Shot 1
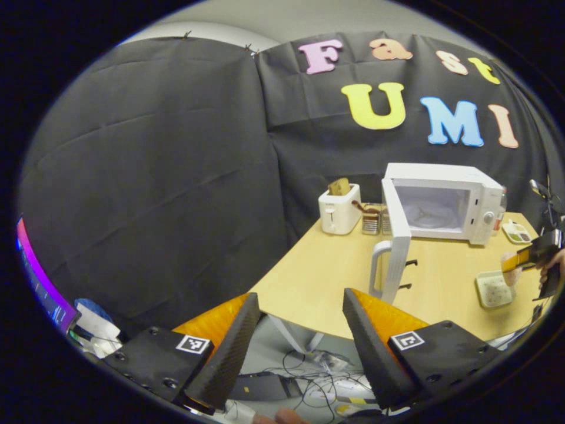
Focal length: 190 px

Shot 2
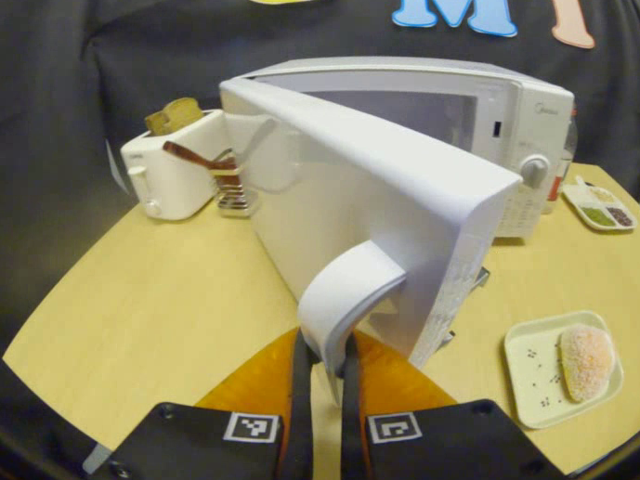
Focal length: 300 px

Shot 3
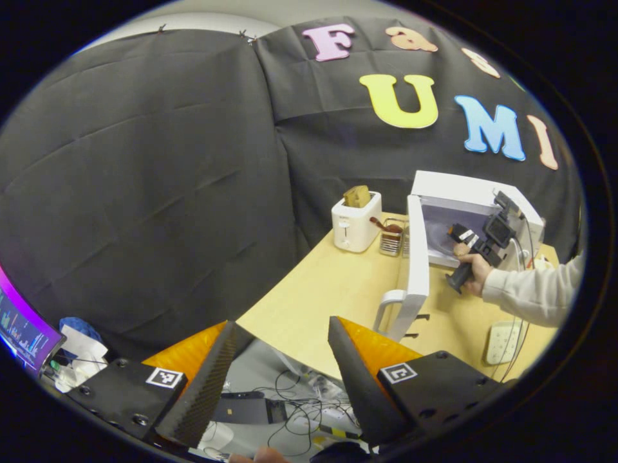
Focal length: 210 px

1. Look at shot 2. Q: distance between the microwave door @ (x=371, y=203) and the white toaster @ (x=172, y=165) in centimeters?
46.1 centimetres
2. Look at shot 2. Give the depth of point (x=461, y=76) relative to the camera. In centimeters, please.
26.1 centimetres
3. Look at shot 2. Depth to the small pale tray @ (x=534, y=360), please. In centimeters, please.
24.8 centimetres
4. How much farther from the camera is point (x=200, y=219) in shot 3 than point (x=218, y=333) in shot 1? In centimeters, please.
62.4 centimetres
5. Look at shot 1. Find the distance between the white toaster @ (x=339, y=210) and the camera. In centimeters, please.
71.1 centimetres
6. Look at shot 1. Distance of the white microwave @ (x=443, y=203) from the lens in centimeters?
58.3 centimetres
